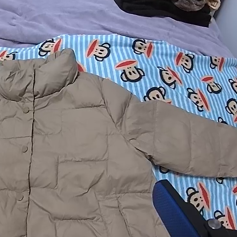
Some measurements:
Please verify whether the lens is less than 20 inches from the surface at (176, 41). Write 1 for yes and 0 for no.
0
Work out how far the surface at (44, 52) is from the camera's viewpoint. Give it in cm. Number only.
54.4
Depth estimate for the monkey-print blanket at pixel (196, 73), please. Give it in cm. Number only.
61.6
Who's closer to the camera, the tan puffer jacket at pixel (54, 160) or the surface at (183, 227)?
surface at (183, 227)
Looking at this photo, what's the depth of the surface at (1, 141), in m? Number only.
0.376
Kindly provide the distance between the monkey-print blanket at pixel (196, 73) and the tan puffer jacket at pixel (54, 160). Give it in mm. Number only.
516
